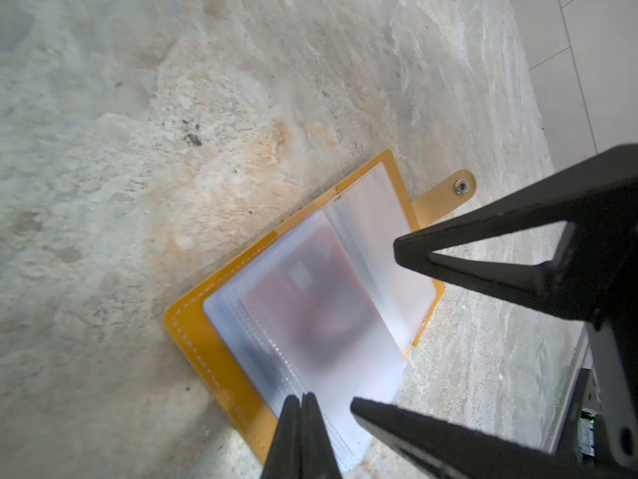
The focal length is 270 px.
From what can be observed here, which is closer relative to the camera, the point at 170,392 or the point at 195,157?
the point at 170,392

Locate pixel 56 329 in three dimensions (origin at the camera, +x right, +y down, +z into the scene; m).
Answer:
(-0.079, 0.025, 0.073)

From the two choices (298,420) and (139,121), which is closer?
(298,420)

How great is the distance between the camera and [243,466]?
0.098 metres

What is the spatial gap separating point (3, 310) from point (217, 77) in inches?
4.39

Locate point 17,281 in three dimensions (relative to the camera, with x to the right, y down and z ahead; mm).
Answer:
(-87, 11, 70)

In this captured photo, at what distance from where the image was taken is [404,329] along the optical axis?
0.165m

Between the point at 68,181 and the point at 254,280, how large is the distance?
6.8 cm

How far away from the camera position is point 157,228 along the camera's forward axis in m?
0.095

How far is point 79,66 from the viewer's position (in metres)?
0.090

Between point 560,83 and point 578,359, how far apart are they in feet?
1.433

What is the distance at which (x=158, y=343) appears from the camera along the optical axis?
0.089 m

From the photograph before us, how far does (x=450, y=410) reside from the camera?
0.631 ft

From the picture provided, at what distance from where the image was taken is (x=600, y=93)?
1.634ft

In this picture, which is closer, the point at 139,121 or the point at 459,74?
the point at 139,121

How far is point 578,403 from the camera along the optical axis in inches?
13.23

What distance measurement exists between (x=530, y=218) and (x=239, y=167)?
0.114 meters

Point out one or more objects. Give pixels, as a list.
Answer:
- clear sleeves (378,232)
